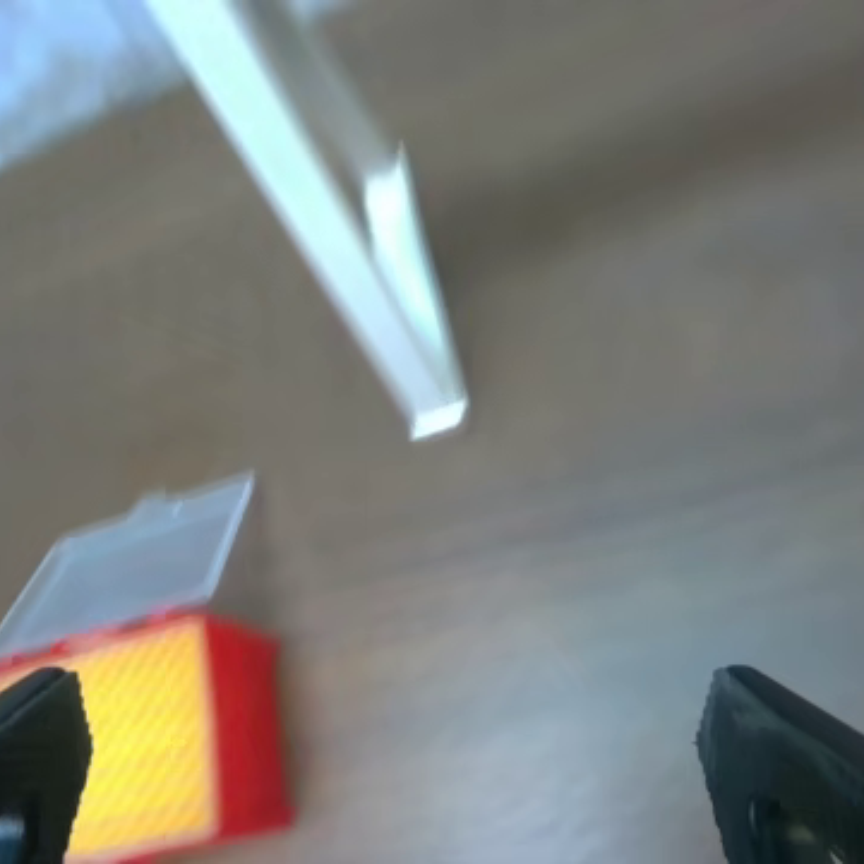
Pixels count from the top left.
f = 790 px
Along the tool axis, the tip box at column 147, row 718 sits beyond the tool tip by 0.14 metres.
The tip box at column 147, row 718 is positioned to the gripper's left.
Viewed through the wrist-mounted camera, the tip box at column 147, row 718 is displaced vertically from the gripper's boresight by 0.17 metres down.
